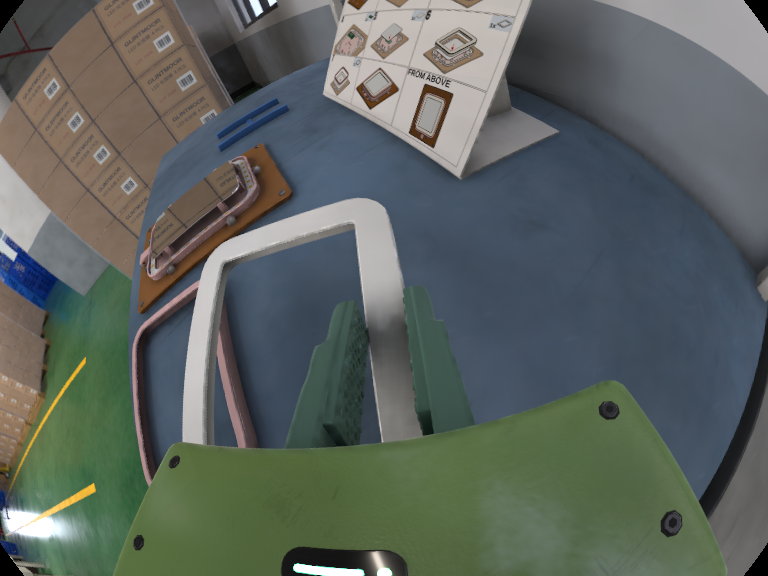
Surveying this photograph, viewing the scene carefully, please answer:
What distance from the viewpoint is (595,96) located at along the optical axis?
268 millimetres

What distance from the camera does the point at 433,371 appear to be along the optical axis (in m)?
0.074

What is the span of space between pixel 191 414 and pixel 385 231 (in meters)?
0.168

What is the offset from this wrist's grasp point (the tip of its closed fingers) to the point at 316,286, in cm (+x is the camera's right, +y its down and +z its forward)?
(-6.0, -0.7, 9.5)

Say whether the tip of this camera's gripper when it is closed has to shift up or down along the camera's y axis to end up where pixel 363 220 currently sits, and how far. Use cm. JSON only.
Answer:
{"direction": "up", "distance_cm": 4.8}

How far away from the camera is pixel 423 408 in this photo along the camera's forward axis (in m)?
0.065

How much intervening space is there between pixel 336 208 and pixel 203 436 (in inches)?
6.74

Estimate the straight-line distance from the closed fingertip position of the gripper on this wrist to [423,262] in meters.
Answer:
0.095

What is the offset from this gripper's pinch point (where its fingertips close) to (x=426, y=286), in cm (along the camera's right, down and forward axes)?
(3.3, -0.7, 7.3)

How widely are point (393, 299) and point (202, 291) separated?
0.474 feet

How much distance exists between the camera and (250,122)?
0.508 m

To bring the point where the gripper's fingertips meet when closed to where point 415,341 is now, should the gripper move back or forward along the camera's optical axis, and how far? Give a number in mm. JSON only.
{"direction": "back", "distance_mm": 56}

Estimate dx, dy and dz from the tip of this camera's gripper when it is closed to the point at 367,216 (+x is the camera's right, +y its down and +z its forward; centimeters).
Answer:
(-1.1, -5.1, 2.7)

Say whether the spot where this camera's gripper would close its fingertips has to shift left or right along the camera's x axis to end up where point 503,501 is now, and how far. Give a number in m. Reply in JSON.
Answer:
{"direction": "right", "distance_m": 0.017}

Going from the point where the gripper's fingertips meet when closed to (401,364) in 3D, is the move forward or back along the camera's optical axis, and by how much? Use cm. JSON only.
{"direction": "back", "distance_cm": 2.2}

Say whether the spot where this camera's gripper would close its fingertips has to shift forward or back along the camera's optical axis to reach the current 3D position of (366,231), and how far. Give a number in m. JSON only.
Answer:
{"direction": "forward", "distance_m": 0.021}

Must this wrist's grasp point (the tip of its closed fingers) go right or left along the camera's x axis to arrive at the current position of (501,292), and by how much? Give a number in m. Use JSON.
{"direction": "right", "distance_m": 0.091}

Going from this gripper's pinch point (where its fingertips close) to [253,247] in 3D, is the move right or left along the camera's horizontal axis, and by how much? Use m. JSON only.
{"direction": "left", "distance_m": 0.095}

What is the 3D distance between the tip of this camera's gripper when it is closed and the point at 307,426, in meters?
0.088

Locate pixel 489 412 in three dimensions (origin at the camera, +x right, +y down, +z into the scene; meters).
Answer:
(0.070, 0.083, 0.164)
